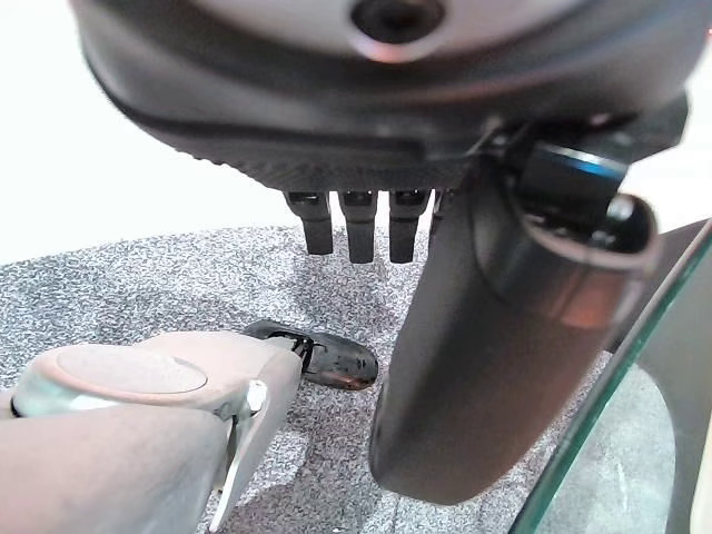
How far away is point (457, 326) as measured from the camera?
6.1cm

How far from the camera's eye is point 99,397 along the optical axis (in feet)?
0.415

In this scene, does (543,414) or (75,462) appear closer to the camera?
(543,414)

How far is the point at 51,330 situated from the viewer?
0.399m

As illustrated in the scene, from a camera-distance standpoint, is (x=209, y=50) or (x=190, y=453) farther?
(x=190, y=453)

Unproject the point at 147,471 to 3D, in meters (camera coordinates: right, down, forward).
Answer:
(-0.076, 0.064, 0.113)

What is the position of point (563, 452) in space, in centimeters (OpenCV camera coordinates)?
(9.4, 8.4, 16.7)

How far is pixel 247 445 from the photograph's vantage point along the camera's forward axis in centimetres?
17.6

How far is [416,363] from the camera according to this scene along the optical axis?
0.073 meters

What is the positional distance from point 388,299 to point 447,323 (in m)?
0.421

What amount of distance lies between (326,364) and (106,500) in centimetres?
32.9

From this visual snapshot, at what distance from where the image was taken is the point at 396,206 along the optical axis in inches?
5.91

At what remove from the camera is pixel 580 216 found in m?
0.054

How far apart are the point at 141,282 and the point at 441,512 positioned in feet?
1.627

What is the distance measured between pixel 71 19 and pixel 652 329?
0.747m

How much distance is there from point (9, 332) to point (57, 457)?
44.3 cm

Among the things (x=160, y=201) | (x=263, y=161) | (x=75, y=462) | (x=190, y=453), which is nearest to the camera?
(x=263, y=161)

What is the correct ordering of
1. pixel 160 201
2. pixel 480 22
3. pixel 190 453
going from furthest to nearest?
pixel 160 201 > pixel 190 453 > pixel 480 22

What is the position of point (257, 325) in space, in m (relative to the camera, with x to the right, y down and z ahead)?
(-0.151, 0.058, 0.441)

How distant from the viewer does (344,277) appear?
1.568ft

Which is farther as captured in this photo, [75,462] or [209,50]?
[75,462]

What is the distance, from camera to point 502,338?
0.191ft

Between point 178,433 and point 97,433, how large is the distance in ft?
0.083
